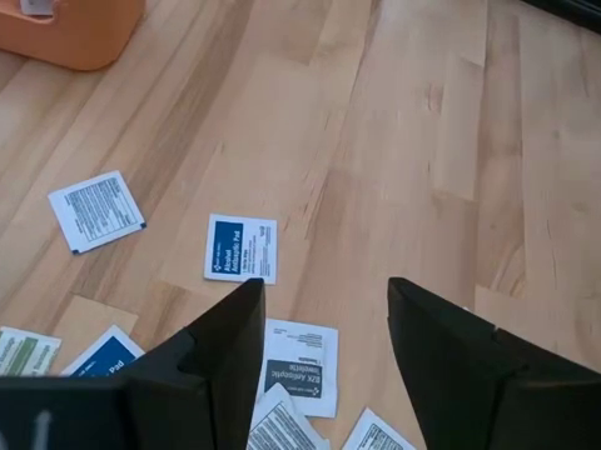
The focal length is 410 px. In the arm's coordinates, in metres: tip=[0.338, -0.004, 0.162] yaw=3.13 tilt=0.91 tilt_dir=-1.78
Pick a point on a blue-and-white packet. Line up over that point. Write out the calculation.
Blue-and-white packet: pixel (242, 248)
Spot straight below the gripper: (246, 393)
Gap right in the image: about -0.009 m
Gap up in the image: about 0.096 m
Image right, in the arm's axes = (cos(yaw), sin(yaw)) = (cos(3.13), sin(3.13)) = (-1.000, 0.012)
Image up, in the arm's axes = (-sin(yaw), cos(yaw)) = (-0.012, -1.000)
Move = gap right * image right + gap up * image up = -0.009 * (-1.000, 0.012) + 0.096 * (-0.012, -1.000) = (0.008, -0.096) m
Goal = tip + move = (0.338, -0.004) + (0.008, -0.096) = (0.346, -0.100) m
Length of the move = sqrt(0.008^2 + (-0.096)^2) = 0.096 m
Lined up to begin with (within 0.02 m)? 0.096 >= 0.02, so no
